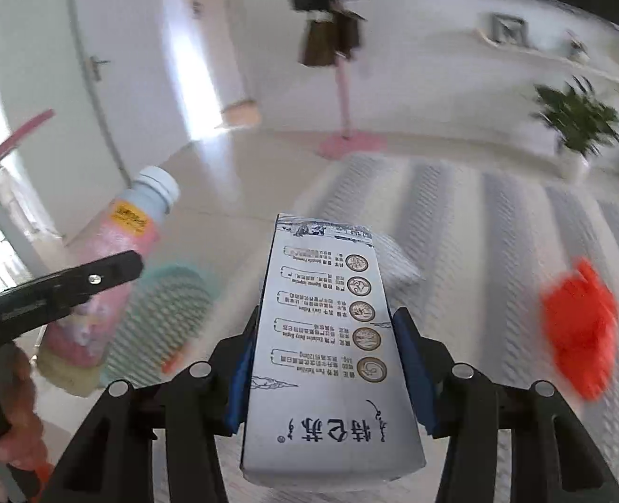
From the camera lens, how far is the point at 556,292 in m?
0.207

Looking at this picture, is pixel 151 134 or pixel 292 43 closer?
pixel 292 43

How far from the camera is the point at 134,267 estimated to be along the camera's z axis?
0.157 metres

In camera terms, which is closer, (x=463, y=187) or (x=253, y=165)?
(x=463, y=187)

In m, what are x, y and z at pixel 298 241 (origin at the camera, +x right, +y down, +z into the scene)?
(-0.006, -0.005, 0.150)

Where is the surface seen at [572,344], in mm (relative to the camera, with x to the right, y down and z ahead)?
(229, 86, 168)

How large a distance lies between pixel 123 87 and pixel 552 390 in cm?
230.0

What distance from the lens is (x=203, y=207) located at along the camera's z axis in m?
1.342

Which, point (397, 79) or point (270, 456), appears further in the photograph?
point (397, 79)

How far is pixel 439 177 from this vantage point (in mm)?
442

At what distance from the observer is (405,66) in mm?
1275

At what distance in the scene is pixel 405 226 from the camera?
372 mm

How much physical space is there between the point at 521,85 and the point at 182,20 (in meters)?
2.590

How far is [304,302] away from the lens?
12.0 cm

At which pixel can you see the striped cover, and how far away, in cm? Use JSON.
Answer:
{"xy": [500, 222], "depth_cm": 34.2}

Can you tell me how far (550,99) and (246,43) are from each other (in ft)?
5.824

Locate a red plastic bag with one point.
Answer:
[580,339]

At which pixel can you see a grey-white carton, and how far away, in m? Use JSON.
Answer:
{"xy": [330, 349], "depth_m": 0.104}

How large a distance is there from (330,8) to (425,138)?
0.891 meters

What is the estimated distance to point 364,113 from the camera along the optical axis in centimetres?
156.9
